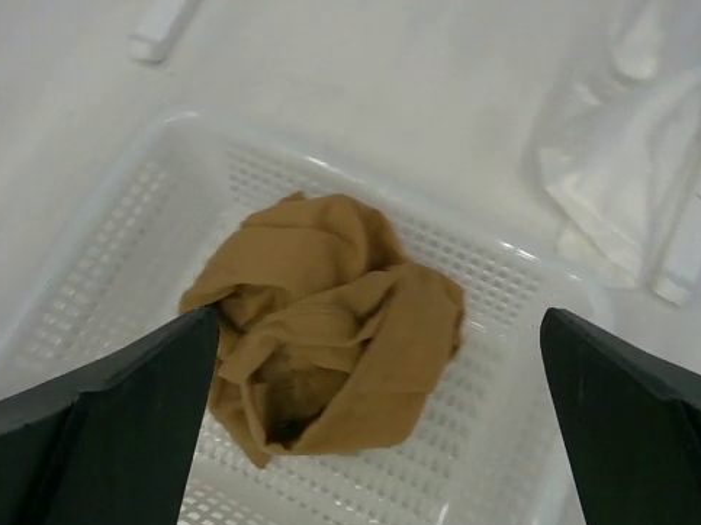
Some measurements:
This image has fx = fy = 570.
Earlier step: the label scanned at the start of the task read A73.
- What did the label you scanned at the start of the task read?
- The label read A73.
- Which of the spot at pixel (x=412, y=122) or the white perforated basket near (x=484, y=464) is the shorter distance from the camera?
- the white perforated basket near (x=484, y=464)
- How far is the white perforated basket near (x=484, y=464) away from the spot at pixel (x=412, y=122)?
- about 29.6 cm
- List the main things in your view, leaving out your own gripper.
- brown cloth, white basket, white fabric, white bar-shaped objects
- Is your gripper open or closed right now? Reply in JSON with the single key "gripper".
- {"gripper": "open"}
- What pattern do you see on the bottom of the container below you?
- It has a grid of many small holes.
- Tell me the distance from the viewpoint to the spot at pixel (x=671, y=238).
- about 44.4 cm
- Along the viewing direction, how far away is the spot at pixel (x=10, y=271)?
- about 48.9 cm
